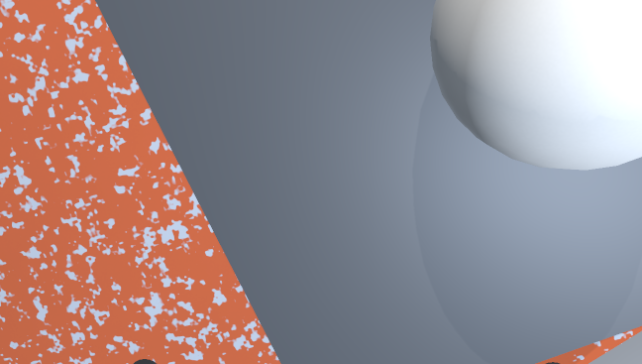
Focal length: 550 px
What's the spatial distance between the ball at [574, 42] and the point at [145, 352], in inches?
The actual distance between the ball at [574, 42] and the point at [145, 352] is close to 7.3 in.
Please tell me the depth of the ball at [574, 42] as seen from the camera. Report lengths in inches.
From the viewpoint of this photo, the ball at [574, 42] is 4.6 in away.
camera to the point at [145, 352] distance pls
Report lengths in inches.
Seen from the camera, the point at [145, 352] lies at a depth of 8.6 in.
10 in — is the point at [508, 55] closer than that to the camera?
Yes.
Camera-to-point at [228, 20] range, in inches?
Measured from the camera, the point at [228, 20] is 7.2 in away.
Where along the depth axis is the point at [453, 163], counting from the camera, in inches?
The camera is separated from the point at [453, 163] by 7.8 in.
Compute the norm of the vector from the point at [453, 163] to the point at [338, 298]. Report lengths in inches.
The estimated distance from the point at [338, 298] to the point at [453, 163] is 2.6 in.
